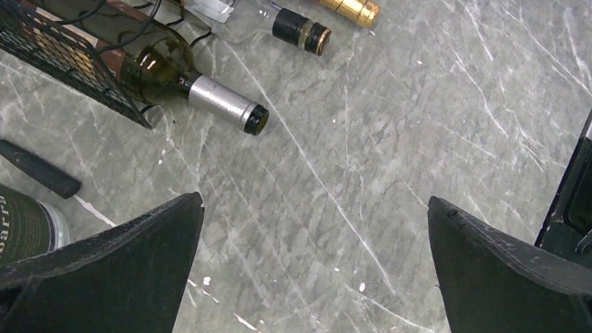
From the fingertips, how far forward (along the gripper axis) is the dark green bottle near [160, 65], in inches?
about 7.6 inches
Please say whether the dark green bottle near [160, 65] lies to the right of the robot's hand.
nope
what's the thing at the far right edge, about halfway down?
It's a black object with a raised rim, only partly in view.
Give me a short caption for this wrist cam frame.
A gripper hovers over a grey marbled surface with bottles lying in a black wire rack at the top left.
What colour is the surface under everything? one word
Grey
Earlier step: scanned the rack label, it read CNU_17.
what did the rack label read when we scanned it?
It read CNU_17.
